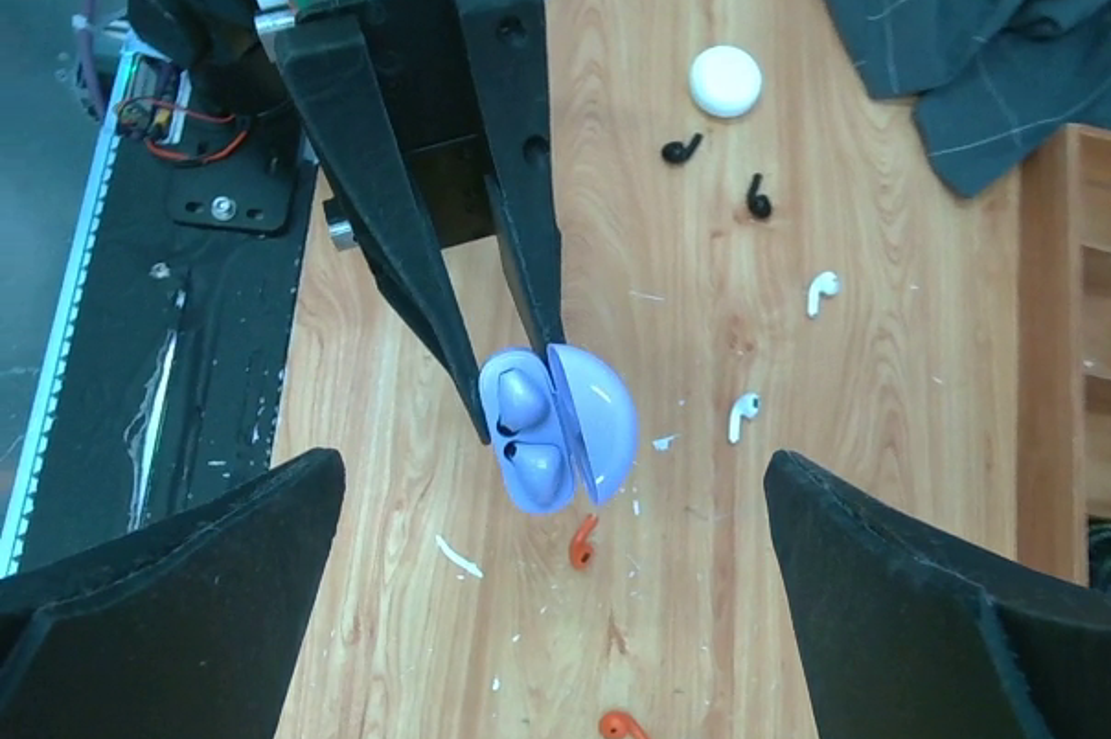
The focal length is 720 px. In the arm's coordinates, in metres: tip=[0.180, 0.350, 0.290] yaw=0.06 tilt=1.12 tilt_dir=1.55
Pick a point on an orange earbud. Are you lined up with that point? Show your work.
Orange earbud: at (618, 725)
Where the gripper would land, going straight down: (529, 493)
Gap right in the image ≈ 0.070 m
Gap up in the image ≈ -0.107 m
Image right, in the arm's axes = (cos(yaw), sin(yaw)) = (cos(0.06), sin(0.06)) = (0.998, 0.060)
Image up, in the arm's axes = (-sin(yaw), cos(yaw)) = (-0.060, 0.998)
Move = gap right · image right + gap up · image up = 0.070 · (0.998, 0.060) + (-0.107) · (-0.060, 0.998) = (0.076, -0.103) m
Goal = tip + move = (0.180, 0.350) + (0.076, -0.103) = (0.256, 0.247) m
Distance to move = √(0.076² + (-0.103)²) = 0.128 m
Lined up (within 0.02 m)? 0.128 ≥ 0.02, so no
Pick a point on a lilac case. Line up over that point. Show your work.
Lilac case: at (565, 421)
Where the gripper would land, going straight down: (529, 493)
Gap right in the image ≈ 0.009 m
Gap up in the image ≈ 0.019 m
Image right, in the arm's axes = (cos(yaw), sin(yaw)) = (cos(0.06), sin(0.06)) = (0.998, 0.060)
Image up, in the arm's axes = (-sin(yaw), cos(yaw)) = (-0.060, 0.998)
Move = gap right · image right + gap up · image up = 0.009 · (0.998, 0.060) + 0.019 · (-0.060, 0.998) = (0.008, 0.020) m
Goal = tip + move = (0.180, 0.350) + (0.008, 0.020) = (0.188, 0.370) m
Distance to move = √(0.008² + 0.020²) = 0.022 m
Already lined up (within 0.02 m)? 0.022 ≥ 0.02, so no
